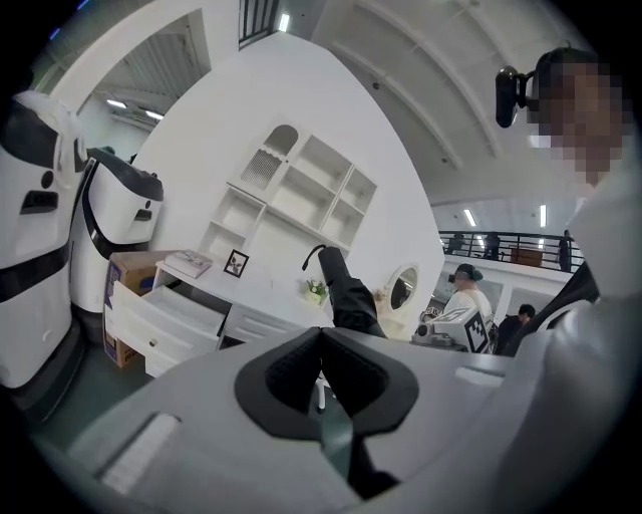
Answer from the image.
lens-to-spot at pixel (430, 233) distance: 2.00m
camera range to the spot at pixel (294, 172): 1.05m
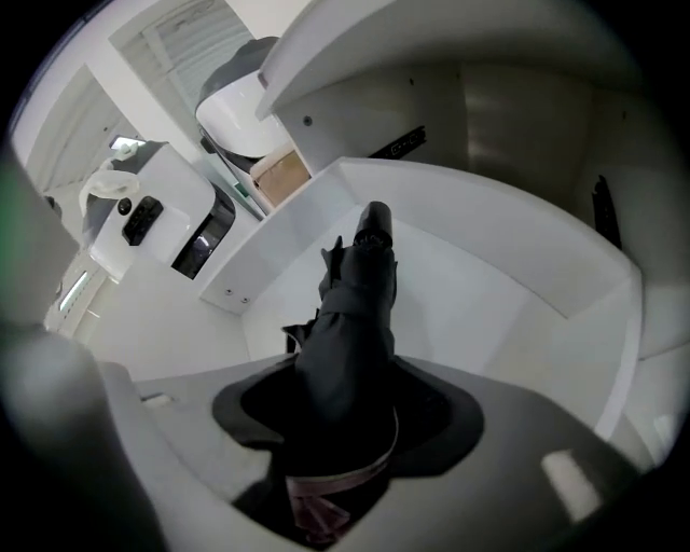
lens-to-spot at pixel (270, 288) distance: 0.27m
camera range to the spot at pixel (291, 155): 0.28m
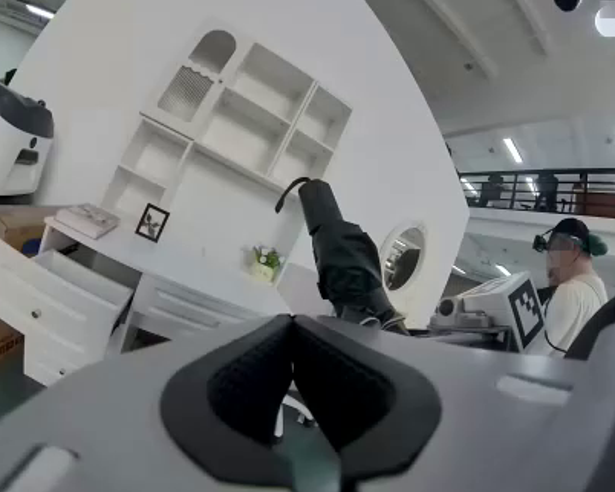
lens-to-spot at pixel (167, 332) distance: 1.28m
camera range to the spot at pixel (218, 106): 1.11m
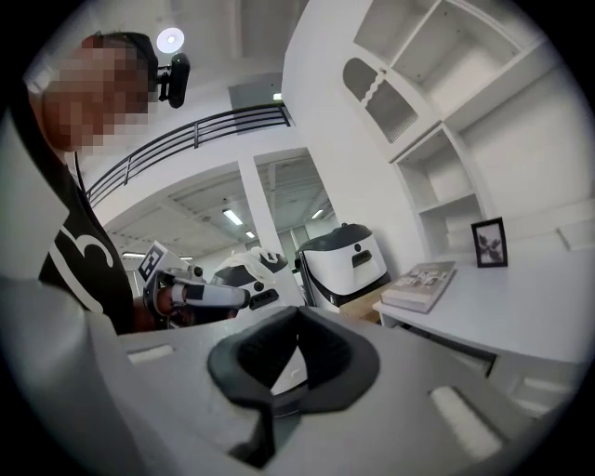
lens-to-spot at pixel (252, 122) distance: 1.95m
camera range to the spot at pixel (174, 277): 0.15m
